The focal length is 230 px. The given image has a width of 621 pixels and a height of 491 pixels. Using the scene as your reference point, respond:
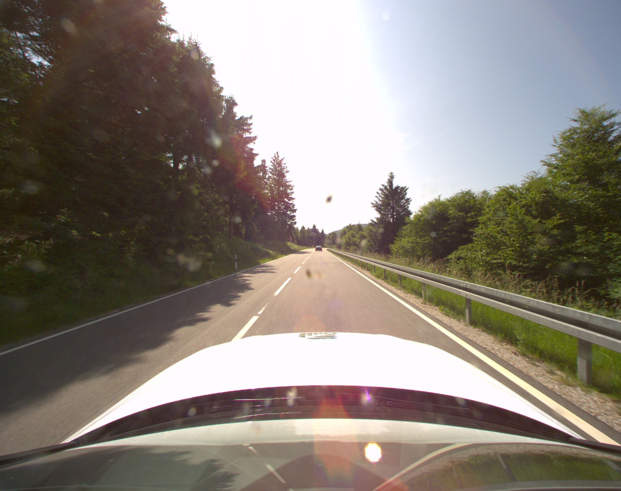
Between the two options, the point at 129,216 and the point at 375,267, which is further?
the point at 375,267

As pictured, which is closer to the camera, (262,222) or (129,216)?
(129,216)

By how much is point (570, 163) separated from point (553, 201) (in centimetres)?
167

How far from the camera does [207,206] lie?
50.2 ft

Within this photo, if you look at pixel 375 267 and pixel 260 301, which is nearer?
pixel 260 301

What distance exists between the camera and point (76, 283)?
7070mm

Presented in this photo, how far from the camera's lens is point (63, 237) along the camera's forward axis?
7330 millimetres

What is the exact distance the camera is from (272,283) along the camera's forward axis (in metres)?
9.30

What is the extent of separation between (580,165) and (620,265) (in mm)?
5976

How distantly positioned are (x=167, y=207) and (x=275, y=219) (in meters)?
41.0

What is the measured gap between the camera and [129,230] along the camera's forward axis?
1119 cm

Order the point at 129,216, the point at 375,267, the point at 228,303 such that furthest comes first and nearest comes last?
the point at 375,267
the point at 129,216
the point at 228,303

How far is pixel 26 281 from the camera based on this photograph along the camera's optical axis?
626 centimetres

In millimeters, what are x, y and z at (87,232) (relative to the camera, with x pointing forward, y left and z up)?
(8183, 8002, 401)

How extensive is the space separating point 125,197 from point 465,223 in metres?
20.6

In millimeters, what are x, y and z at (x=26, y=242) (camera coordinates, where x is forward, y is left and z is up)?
(7450, 9258, 58)

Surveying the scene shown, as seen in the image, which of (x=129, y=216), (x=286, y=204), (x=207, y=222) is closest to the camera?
(x=129, y=216)

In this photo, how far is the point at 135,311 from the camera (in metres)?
5.77

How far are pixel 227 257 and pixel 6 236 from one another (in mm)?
12355

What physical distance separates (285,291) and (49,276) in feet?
23.0

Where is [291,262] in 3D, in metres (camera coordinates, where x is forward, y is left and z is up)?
(20.92, 2.14, -1.64)

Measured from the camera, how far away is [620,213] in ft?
35.4

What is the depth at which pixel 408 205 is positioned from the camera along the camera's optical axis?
114 feet
